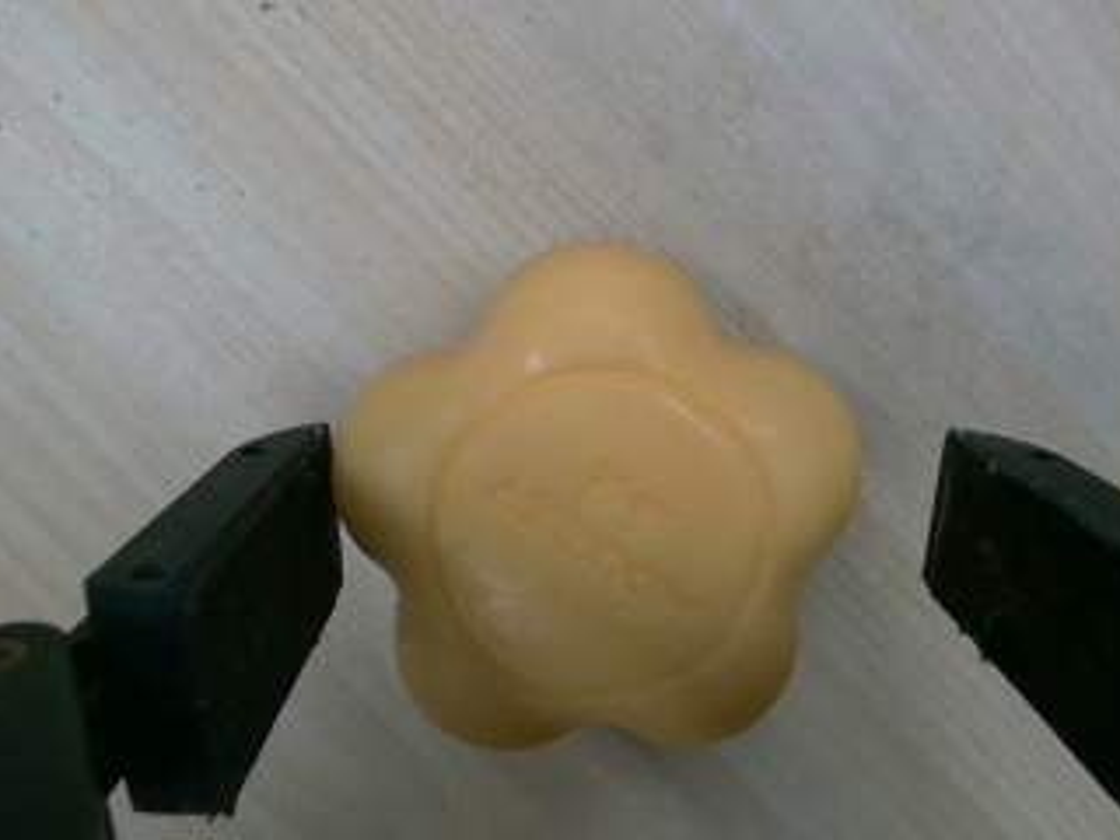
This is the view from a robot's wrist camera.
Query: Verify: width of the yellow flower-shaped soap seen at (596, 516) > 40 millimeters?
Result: Yep
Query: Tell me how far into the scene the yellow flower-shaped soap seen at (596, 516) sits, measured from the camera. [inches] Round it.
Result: 3 inches.
